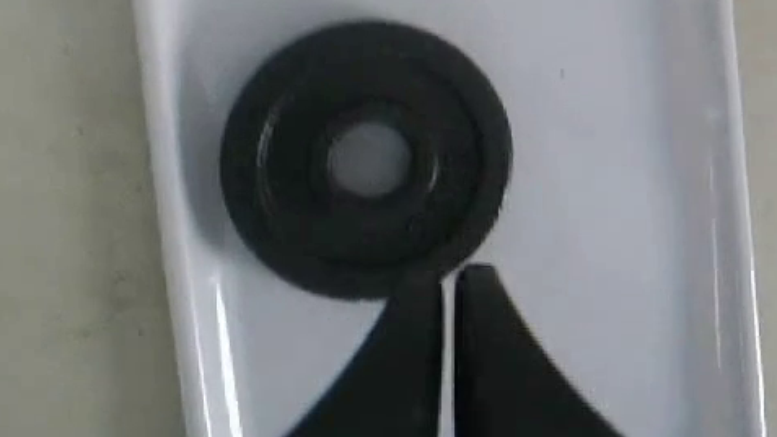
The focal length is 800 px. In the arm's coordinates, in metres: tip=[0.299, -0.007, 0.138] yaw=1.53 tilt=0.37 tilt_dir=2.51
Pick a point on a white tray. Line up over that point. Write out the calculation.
White tray: pixel (627, 75)
Going straight down, the gripper lands at: (360, 180)
Offset right in the image ~ 0.093 m
Offset up in the image ~ 0.035 m
Image right, in the arm's axes = (cos(yaw), sin(yaw)) = (cos(1.53), sin(1.53)) = (0.041, 0.999)
Image up, in the arm's axes = (-sin(yaw), cos(yaw)) = (-0.999, 0.041)
Move = offset right * image right + offset up * image up = 0.093 * (0.041, 0.999) + 0.035 * (-0.999, 0.041) = (-0.031, 0.094) m
New position = tip + move = (0.299, -0.007) + (-0.031, 0.094) = (0.268, 0.087) m
Distance to move = sqrt((-0.031)**2 + 0.094**2) = 0.099 m
Already lined up (within 0.02 m)? 0.099 >= 0.02, so no
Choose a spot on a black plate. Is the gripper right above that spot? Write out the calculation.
Black plate: pixel (364, 158)
Going straight down, the gripper lands at: (360, 180)
Offset right in the image ~ 0.001 m
Offset up in the image ~ 0.007 m
Image right, in the arm's axes = (cos(yaw), sin(yaw)) = (cos(1.53), sin(1.53)) = (0.041, 0.999)
Image up, in the arm's axes = (-sin(yaw), cos(yaw)) = (-0.999, 0.041)
Move = offset right * image right + offset up * image up = 0.001 * (0.041, 0.999) + 0.007 * (-0.999, 0.041) = (-0.007, 0.001) m
New position = tip + move = (0.299, -0.007) + (-0.007, 0.001) = (0.292, -0.006) m
Distance to move = sqrt((-0.007)**2 + 0.001**2) = 0.007 m
Lined up (within 0.02 m)? 0.007 < 0.02, so yes
